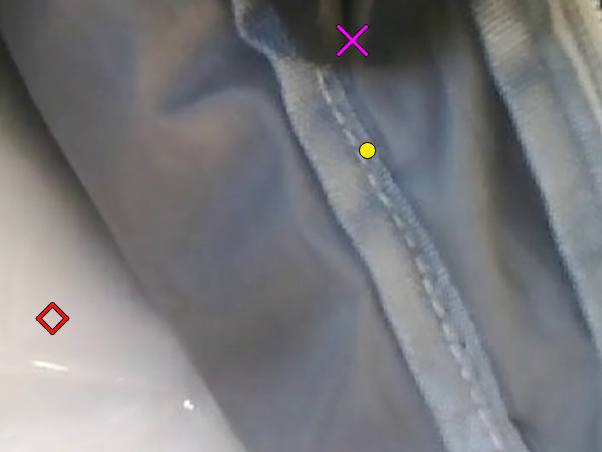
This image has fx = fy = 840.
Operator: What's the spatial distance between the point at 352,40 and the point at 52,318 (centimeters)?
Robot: 11
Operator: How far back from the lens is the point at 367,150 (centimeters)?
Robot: 11
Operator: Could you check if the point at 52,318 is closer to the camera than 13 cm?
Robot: no
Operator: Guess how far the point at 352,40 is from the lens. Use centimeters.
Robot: 11
